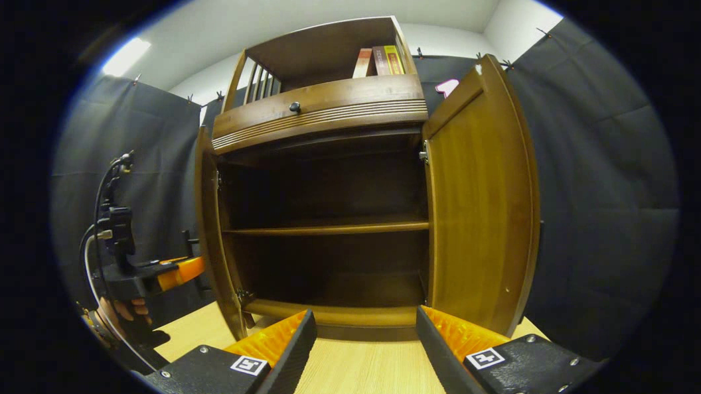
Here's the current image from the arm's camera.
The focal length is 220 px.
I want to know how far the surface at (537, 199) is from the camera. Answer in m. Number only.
0.109
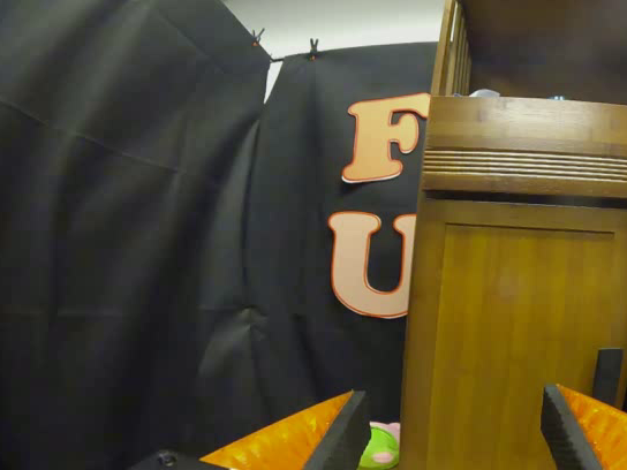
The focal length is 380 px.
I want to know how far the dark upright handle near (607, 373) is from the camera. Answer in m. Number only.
0.291
